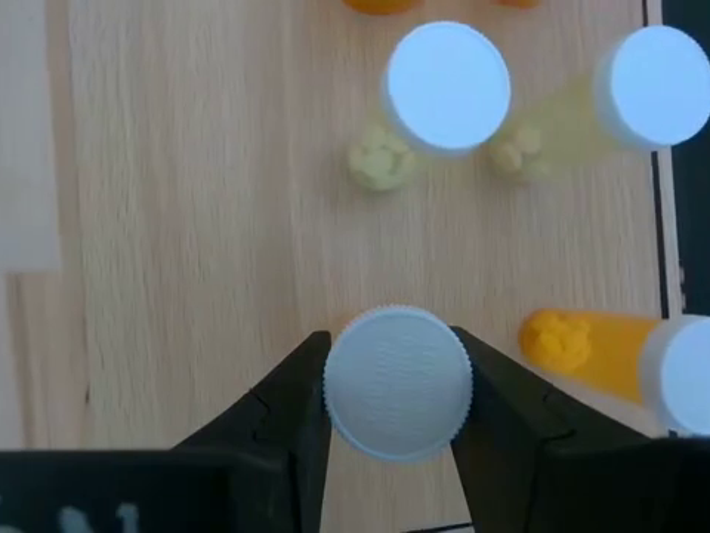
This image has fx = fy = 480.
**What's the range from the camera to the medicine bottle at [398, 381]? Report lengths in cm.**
8.5

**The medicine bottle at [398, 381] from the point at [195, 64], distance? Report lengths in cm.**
11.8

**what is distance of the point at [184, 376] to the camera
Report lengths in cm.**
14.5

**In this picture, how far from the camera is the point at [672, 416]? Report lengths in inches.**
4.1

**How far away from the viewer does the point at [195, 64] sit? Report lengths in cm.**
14.7

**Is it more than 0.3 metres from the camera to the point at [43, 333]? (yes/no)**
no

